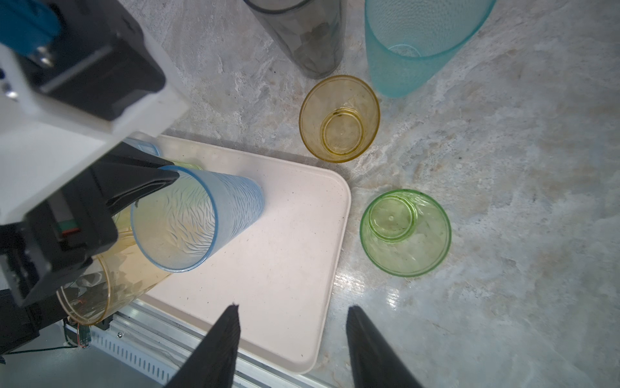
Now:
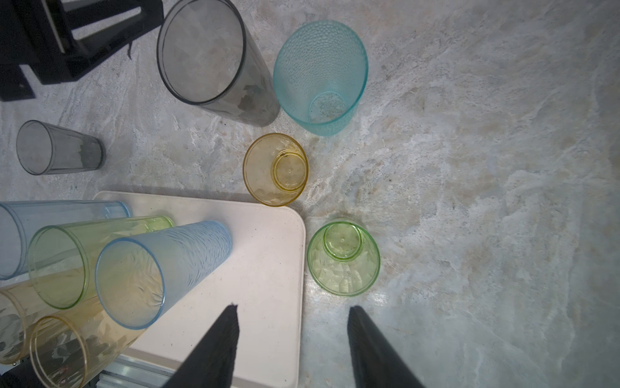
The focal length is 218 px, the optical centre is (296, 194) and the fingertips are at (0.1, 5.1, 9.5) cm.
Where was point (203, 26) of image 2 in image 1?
out of view
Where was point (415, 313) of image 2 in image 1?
[462, 311]
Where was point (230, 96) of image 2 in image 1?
[303, 16]
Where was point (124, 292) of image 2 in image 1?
[156, 233]
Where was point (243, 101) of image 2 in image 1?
[313, 32]
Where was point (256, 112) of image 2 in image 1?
[319, 53]
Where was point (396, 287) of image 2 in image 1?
[444, 279]
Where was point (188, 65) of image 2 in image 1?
out of view
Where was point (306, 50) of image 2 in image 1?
out of view
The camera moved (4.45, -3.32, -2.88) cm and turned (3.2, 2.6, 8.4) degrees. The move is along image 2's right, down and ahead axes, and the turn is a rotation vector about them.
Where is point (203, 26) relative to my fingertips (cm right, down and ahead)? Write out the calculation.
Same point in image 1: out of view, so can't triangulate
Depth by eye ≈ 20.3 cm
Right of the camera ≈ -8.7 cm
Down from the camera ≈ -14.6 cm
From the fingertips = (right, down, depth) - fingertips = (-8.7, -14.6, 20.3) - (0.1, 5.1, 9.5) = (-8.8, -19.7, 10.8) cm
Would the fingertips close on that exact spot? no
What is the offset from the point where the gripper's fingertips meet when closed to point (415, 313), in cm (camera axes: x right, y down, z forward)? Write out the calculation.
Same point in image 1: (462, 311)
Lens distortion: small
With the camera's turn undone = (462, 311) rotated by (-3.2, -2.6, -8.4) degrees = (467, 298)
Shift in x = 467 - 415 = 52 px
Pixels from centre = 467 - 296 = 171 px
Depth = (focal length · move right - pixels from centre · move ahead) / shift = (218 · 4.45 - 171 · (-2.88)) / 52 = (970.1 - (-492.48)) / 52 = 1462.58 / 52 = 28.1 cm
Right of the camera ≈ 15.5 cm
Down from the camera ≈ 14.4 cm
From the fingertips = (right, down, depth) - fingertips = (15.5, 14.4, 28.1) - (0.1, 5.1, 9.5) = (15.4, 9.3, 18.6) cm
Would the fingertips close on that exact spot? no
